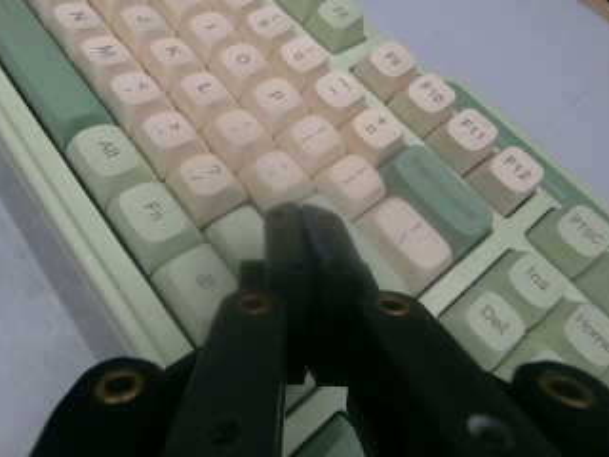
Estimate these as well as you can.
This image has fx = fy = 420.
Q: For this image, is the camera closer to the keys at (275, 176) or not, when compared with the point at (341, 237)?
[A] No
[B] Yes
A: A
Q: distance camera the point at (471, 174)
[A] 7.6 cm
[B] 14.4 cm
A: B
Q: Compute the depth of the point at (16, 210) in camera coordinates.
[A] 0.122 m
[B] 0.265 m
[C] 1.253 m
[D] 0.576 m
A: A
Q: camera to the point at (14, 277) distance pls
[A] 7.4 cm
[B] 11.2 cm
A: B
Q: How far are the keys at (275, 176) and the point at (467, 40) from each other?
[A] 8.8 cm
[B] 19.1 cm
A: B
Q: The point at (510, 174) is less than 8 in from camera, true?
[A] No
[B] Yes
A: B
